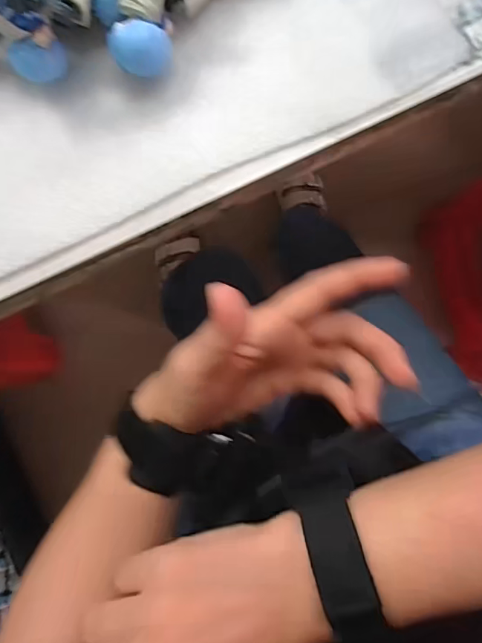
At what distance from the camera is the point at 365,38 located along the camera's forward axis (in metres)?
0.23

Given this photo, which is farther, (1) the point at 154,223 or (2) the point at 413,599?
(1) the point at 154,223

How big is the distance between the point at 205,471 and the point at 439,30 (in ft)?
0.90

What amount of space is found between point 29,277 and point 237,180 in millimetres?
115

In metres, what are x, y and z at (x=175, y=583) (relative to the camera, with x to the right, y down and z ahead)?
(-0.028, 0.112, 0.211)

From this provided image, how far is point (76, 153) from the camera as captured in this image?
0.758ft

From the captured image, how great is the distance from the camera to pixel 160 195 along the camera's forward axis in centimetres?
22.9

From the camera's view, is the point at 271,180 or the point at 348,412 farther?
the point at 348,412

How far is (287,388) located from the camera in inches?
11.08

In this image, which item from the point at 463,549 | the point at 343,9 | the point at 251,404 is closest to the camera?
the point at 463,549

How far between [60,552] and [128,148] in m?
0.22

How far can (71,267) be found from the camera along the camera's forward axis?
0.23m

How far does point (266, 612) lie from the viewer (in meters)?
0.20

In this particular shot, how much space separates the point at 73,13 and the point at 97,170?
0.226 ft

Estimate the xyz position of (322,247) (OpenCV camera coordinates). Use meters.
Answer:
(0.129, -0.119, 0.731)

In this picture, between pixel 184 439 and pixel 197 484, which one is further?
pixel 197 484

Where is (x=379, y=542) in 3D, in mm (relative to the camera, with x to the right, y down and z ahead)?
(57, 90, 202)

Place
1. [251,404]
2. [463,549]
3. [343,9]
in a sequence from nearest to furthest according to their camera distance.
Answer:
[463,549] → [343,9] → [251,404]

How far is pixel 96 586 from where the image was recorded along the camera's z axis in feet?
0.81

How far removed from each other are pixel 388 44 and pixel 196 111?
103mm

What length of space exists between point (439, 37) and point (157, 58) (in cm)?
14.1

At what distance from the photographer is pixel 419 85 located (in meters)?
0.22

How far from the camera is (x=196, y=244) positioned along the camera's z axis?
3.119ft
